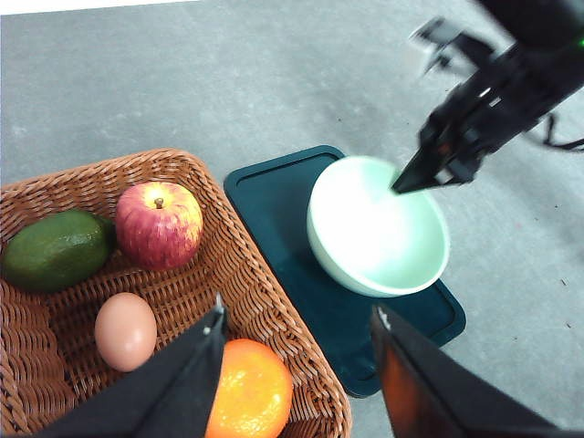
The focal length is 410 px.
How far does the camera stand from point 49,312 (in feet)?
1.114

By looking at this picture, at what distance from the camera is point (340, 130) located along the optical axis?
568 millimetres

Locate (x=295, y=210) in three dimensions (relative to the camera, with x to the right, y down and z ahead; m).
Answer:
(-0.010, -0.009, 0.469)

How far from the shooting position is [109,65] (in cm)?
53.0

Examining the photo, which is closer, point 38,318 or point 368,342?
point 38,318

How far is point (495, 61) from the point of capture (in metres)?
0.326

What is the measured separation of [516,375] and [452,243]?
0.157m

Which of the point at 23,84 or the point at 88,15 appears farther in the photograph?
the point at 88,15

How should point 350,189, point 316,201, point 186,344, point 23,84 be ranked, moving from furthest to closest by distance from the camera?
point 23,84
point 350,189
point 316,201
point 186,344

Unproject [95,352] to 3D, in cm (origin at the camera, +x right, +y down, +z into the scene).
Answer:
(-16.4, 10.6, 32.8)

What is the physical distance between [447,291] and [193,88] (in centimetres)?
40.2

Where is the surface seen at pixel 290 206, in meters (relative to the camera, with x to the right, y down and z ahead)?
(-0.015, -0.013, 0.470)

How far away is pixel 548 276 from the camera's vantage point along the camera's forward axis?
1.677 ft

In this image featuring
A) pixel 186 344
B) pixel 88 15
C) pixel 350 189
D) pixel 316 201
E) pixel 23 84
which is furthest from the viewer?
pixel 88 15

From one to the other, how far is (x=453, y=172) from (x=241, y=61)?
1.230ft

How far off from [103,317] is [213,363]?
0.237m

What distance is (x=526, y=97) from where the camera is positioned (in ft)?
1.022

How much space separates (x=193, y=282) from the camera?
1.252 feet

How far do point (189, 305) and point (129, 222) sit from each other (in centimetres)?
9.4

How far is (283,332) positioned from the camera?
13.06 inches

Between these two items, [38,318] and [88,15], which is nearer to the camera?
[38,318]

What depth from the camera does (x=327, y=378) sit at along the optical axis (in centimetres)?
30.6

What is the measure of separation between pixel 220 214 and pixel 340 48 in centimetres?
44.0
